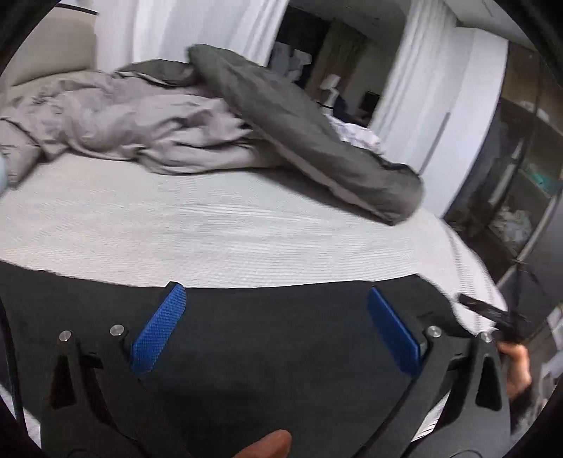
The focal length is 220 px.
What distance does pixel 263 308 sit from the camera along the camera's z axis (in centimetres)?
30.9

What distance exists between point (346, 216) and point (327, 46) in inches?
155.81

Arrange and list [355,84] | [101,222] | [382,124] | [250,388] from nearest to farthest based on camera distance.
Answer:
[250,388] → [101,222] → [382,124] → [355,84]

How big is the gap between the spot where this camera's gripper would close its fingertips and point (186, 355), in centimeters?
18.5

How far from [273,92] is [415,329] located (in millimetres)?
698

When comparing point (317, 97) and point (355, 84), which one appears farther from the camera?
point (355, 84)

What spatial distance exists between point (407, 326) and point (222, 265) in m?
0.33

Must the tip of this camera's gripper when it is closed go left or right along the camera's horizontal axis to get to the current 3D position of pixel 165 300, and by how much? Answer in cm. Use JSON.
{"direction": "left", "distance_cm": 5.3}

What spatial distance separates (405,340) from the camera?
0.217 ft

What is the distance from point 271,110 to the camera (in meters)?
0.55

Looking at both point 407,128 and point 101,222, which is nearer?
point 101,222

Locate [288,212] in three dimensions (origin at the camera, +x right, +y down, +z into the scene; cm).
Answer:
(3.6, -3.4, 56.1)

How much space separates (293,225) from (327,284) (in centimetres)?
18.3

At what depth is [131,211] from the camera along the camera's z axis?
380 millimetres

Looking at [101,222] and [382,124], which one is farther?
[382,124]

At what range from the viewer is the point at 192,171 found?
0.55 m

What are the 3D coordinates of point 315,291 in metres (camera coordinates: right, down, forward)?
(0.072, 0.116, 0.364)

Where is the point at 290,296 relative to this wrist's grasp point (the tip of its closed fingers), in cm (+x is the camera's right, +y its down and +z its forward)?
(2.6, 8.1, 21.0)

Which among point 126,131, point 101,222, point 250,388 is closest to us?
point 250,388

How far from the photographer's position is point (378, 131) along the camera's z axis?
1671mm

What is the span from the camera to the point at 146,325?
7.0 centimetres

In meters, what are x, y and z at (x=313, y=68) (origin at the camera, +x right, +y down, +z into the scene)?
(0.695, -2.819, 3.072)

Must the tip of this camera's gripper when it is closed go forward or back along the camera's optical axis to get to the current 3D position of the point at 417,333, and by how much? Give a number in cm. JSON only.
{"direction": "back", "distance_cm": 6.6}

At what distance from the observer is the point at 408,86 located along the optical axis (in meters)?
1.43

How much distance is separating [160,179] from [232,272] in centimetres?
32.9

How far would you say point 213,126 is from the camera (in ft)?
1.75

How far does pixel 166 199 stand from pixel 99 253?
20.8 cm
